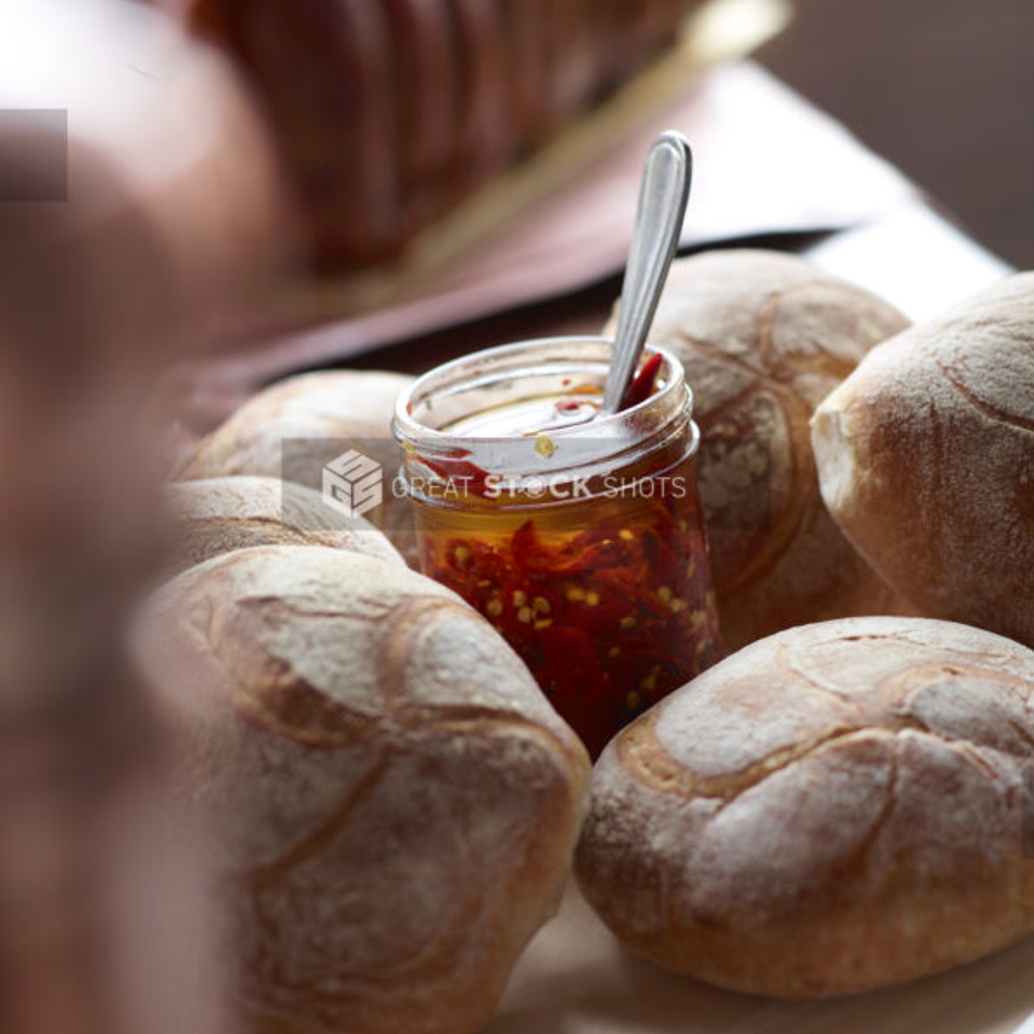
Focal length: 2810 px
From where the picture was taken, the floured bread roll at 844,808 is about 21.7 inches away.
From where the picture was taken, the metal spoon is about 25.3 inches away.
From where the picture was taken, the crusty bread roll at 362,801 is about 20.9 inches away.
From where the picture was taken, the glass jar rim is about 23.9 inches away.
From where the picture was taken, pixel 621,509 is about 24.0 inches away.
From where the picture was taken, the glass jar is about 24.1 inches away.
